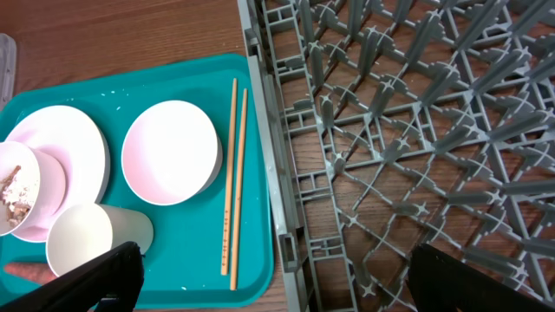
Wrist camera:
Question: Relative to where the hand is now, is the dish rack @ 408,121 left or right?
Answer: Right.

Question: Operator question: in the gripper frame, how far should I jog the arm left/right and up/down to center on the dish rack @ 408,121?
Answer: Right 145 millimetres, down 24 millimetres.

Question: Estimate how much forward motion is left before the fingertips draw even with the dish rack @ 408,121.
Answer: 225 millimetres.

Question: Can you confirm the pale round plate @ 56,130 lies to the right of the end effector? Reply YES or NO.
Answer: NO.

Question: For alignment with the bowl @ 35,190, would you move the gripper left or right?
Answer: Left.

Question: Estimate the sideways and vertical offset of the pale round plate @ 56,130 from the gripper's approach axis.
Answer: Left 319 millimetres, down 65 millimetres.

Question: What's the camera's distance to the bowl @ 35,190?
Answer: 364 millimetres.

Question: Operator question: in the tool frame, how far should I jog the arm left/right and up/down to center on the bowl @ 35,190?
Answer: Left 314 millimetres, down 122 millimetres.

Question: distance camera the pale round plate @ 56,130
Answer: 405 millimetres.

